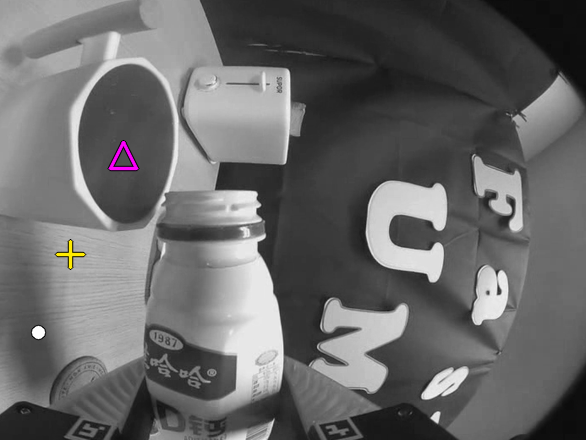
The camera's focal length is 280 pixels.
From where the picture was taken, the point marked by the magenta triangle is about 5 inches away.
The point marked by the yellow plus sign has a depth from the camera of 7 inches.
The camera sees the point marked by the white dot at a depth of 5 inches.
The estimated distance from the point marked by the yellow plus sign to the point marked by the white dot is 3 inches.
